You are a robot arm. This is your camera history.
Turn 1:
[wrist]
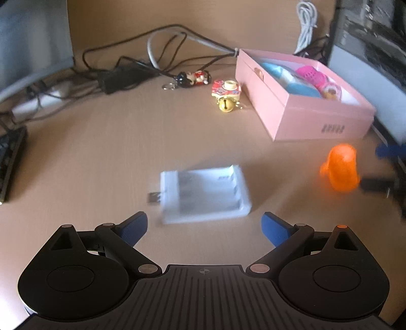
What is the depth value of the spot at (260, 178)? 20.4 centimetres
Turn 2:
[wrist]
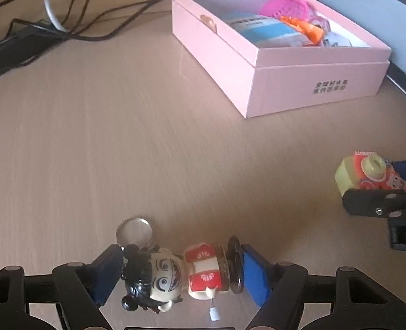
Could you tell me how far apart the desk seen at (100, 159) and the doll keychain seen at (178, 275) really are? 12.4 centimetres
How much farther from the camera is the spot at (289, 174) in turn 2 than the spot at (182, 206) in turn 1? 5.0 centimetres
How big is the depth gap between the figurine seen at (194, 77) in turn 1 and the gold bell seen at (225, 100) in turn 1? 4.3 centimetres
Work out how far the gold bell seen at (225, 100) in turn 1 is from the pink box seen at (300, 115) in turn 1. 11.4 centimetres
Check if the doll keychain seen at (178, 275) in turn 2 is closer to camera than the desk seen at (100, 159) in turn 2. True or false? True
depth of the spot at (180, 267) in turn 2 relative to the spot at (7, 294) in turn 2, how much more 6.0 centimetres
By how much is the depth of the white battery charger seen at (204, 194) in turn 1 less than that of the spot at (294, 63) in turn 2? 5.2 centimetres
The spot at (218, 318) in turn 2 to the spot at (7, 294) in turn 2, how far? 11.2 centimetres
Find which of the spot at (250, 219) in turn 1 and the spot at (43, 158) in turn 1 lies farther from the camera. The spot at (43, 158) in turn 1
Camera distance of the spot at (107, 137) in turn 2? 22.9 centimetres
